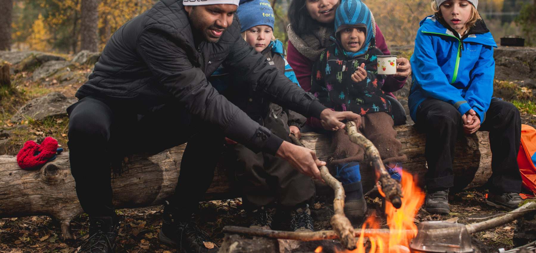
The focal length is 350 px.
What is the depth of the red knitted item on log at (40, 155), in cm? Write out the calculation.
Endpoints: (16, 157), (57, 149)
Real span ≈ 34.7 cm
Span in pixels = √((57 − 16)² + (157 − 149)²) = 42 px
Depth = focal length × real span ÷ span in pixels = 350 × 34.7 ÷ 42 = 289.2 cm
